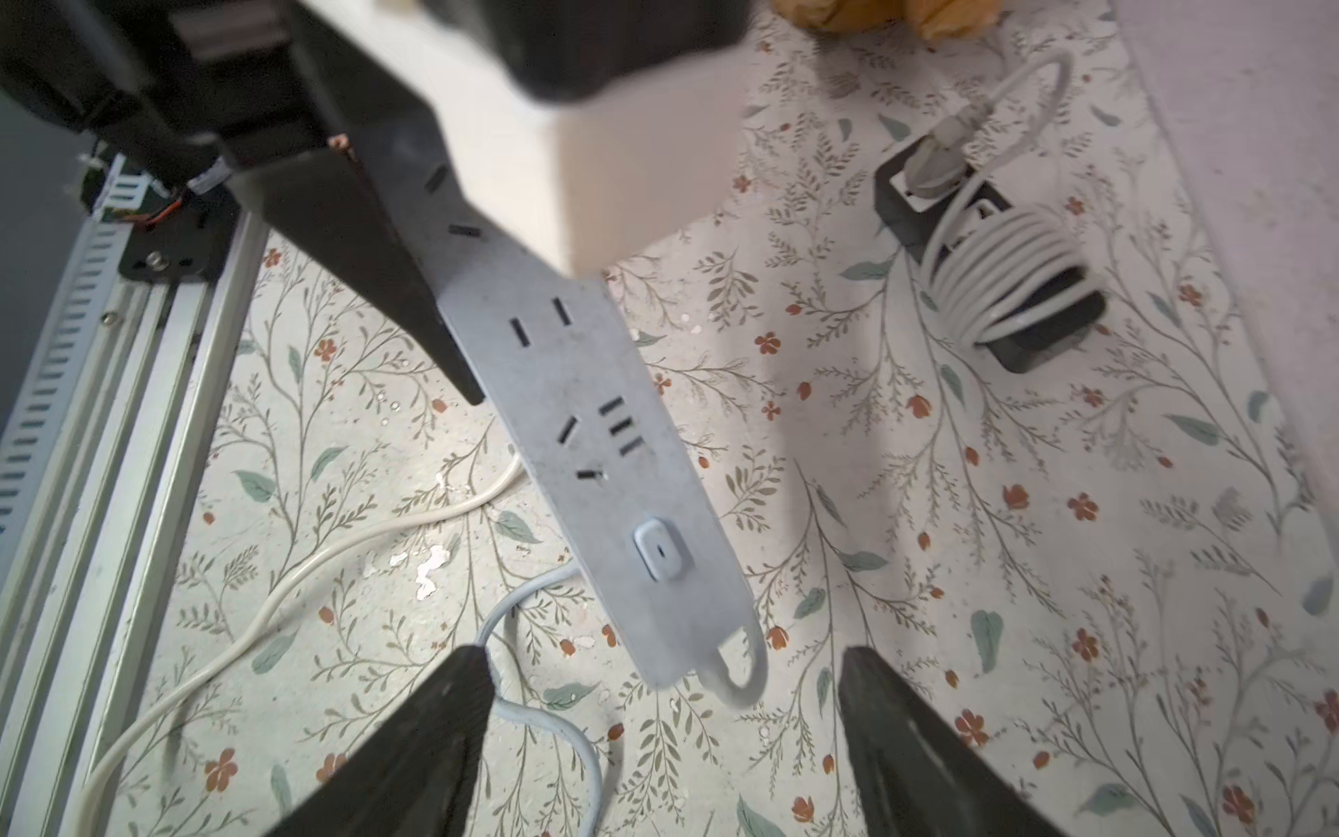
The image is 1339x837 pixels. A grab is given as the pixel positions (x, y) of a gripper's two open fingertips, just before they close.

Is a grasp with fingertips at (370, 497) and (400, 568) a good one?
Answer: Yes

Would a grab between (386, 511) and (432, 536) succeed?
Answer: No

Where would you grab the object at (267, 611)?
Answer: [[366, 514], [382, 557]]

